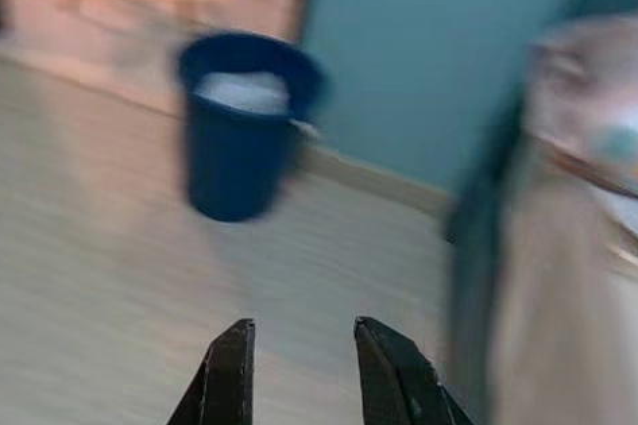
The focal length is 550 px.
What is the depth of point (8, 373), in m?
0.854
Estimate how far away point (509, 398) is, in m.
0.602
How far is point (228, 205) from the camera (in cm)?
110.1
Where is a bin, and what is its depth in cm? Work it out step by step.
Location: (243, 140)
Edge pixels: (182, 126), (310, 126)
Size in the image = 310 - 182 = 128 px
Actual size ≈ 23.2 cm
Depth = focal length * actual size / size in the image = 550 * 23.2 / 128 = 99.7 cm
